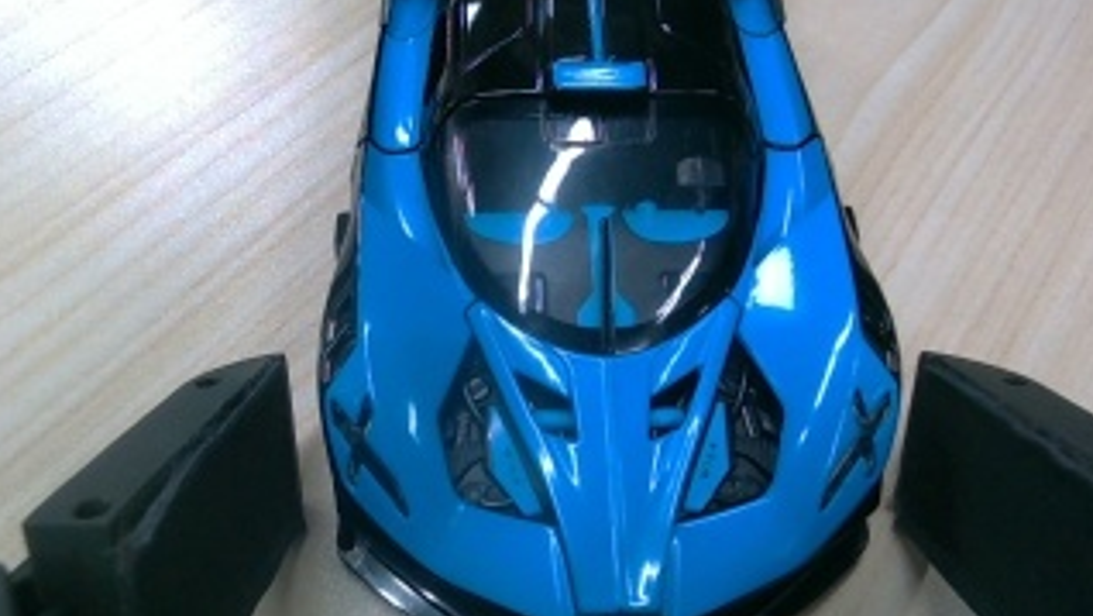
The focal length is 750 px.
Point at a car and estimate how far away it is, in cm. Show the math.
Location: (610, 356)
Edge pixels: (328, 304), (885, 304)
Span in the image = 885 − 328 = 557 px
Actual span ≈ 6.2 cm
Depth = focal length × actual span ÷ span in the image = 750 × 6.2 ÷ 557 = 8.3 cm
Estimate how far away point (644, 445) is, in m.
0.075
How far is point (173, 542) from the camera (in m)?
0.064
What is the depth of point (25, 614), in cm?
6.0
